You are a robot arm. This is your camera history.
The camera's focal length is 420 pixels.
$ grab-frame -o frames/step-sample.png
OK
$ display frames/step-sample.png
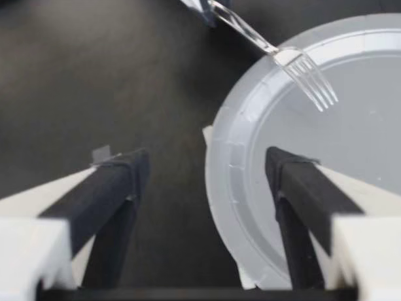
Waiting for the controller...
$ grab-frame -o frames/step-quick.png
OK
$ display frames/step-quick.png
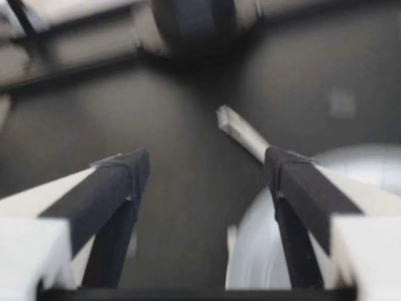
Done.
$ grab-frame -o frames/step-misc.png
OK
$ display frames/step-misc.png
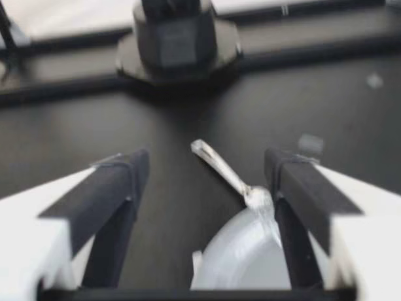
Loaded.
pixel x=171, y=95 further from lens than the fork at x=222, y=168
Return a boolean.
true

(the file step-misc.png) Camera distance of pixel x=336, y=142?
506 millimetres

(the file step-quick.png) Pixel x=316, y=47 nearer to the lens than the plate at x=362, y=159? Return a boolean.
false

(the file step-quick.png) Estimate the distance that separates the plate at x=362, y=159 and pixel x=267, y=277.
163 millimetres

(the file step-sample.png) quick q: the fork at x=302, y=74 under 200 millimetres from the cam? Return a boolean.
false

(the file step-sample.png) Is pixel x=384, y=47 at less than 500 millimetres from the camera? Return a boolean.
true

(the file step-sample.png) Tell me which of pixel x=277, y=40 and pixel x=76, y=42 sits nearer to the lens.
pixel x=277, y=40

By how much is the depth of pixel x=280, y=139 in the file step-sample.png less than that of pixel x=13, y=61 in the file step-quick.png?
413 millimetres

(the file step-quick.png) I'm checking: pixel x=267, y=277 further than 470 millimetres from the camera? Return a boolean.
false

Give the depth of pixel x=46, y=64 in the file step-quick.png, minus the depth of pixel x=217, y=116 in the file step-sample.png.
351 millimetres

